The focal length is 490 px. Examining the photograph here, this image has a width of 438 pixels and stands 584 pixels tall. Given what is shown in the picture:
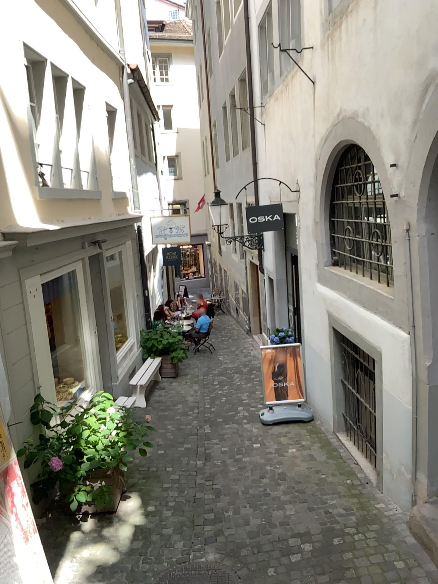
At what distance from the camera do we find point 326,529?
4.38m

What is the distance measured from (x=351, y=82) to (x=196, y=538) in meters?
4.49

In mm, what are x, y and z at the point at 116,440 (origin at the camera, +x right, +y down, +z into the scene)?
(-1042, 1509, 4918)

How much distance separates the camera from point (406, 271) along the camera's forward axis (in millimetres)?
4090

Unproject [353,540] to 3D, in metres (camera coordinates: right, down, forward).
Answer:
(1.14, 2.13, 4.16)

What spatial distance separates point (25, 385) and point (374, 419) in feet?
11.4

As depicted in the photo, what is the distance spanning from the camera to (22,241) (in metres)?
4.81

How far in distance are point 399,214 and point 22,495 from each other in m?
3.34

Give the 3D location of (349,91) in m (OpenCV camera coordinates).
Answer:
(1.24, -1.90, 4.68)

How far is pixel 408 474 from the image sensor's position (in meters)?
4.38

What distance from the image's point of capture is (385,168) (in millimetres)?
4031

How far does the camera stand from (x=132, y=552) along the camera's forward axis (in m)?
4.33

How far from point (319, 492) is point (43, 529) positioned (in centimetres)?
272

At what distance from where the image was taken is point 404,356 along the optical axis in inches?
168

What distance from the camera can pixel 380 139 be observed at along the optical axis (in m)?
4.08

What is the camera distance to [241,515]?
475 centimetres
